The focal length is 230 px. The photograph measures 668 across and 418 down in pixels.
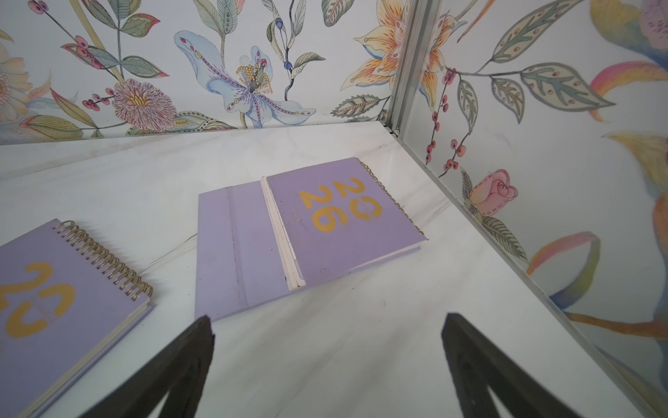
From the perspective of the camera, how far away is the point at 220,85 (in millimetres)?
401

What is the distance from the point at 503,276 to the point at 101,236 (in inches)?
15.83

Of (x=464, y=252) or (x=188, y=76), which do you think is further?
(x=188, y=76)

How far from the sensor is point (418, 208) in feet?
0.97

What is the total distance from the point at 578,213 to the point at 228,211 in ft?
1.21

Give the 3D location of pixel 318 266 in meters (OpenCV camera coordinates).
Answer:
(-0.007, 0.055, 0.210)

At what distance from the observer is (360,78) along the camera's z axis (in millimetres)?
452

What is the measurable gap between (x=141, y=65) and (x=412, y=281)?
18.57 inches

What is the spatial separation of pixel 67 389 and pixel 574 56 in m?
0.48

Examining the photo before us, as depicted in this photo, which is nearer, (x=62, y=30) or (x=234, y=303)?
(x=234, y=303)

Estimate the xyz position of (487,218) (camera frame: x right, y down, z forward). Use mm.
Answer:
(231, 24, 335)

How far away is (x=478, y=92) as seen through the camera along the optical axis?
0.33 metres

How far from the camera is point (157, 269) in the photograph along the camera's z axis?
214mm

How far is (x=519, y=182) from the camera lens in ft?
0.94

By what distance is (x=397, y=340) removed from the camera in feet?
0.59

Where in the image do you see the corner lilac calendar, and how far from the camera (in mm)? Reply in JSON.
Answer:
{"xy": [326, 231], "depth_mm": 238}

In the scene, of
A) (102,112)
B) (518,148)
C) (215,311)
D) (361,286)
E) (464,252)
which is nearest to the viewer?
(215,311)

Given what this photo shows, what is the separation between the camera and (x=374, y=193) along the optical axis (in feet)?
0.94
